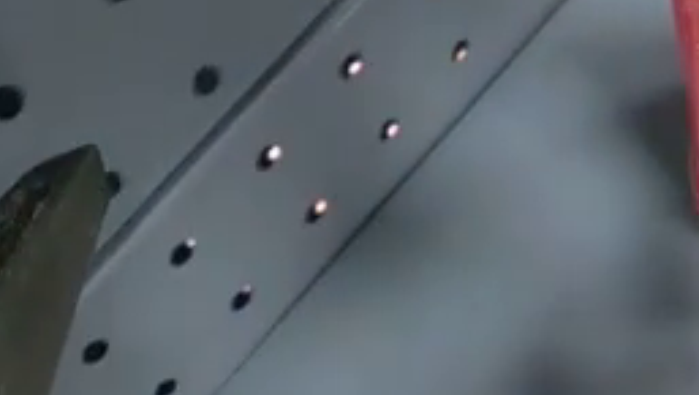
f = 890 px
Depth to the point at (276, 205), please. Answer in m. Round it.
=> 0.19
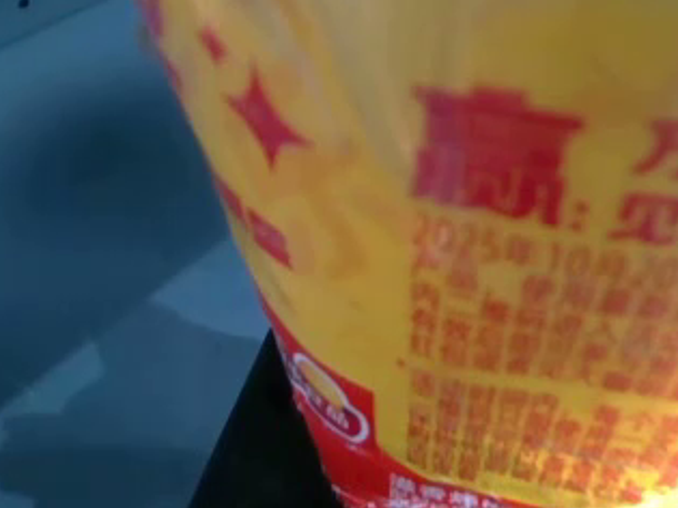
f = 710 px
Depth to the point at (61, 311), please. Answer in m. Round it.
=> 0.34
